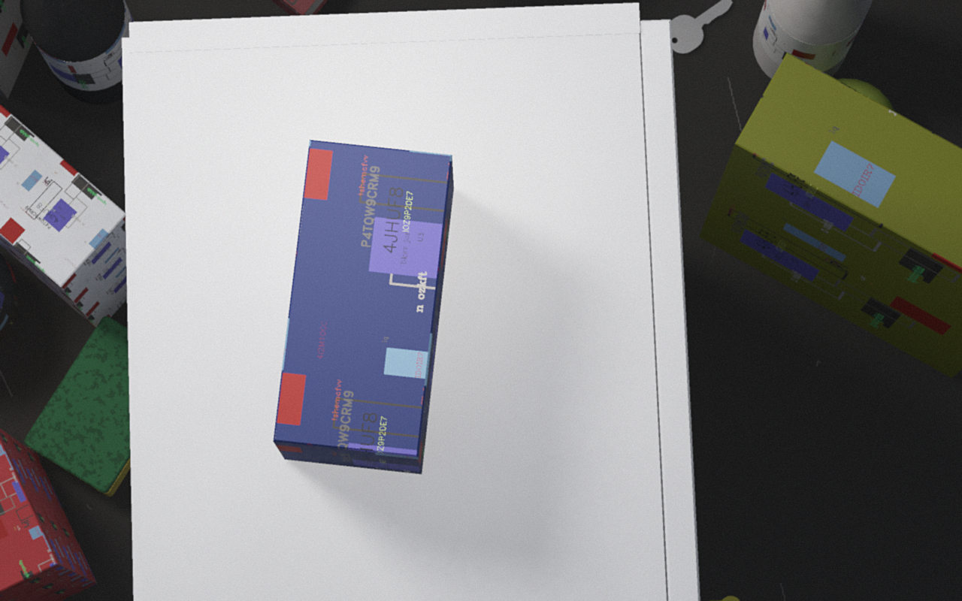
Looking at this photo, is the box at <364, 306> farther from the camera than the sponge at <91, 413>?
no
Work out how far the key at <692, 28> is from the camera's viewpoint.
The camera is 1.9m from the key at <692, 28>.
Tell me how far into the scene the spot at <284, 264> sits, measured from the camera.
Roughly 1.4m from the viewpoint.
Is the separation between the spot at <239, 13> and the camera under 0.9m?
no
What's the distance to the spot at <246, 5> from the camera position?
Maybe 1.9m.
